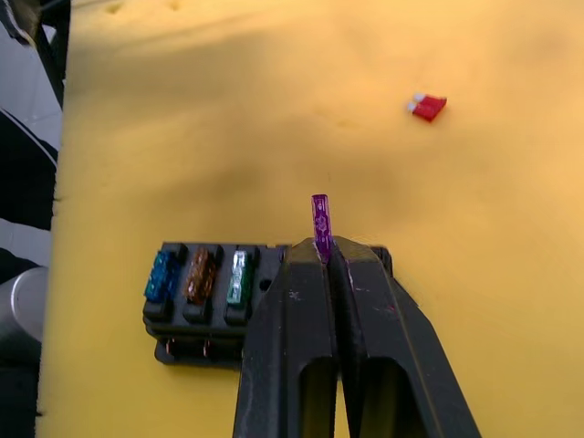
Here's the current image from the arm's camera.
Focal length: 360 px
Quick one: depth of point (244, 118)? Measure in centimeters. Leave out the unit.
21.0
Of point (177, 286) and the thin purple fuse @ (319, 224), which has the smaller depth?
thin purple fuse @ (319, 224)
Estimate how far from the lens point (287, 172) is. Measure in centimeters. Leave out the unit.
18.6
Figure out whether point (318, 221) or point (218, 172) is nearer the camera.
point (318, 221)
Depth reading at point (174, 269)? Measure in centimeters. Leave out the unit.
13.4
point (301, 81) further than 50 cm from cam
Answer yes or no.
No.
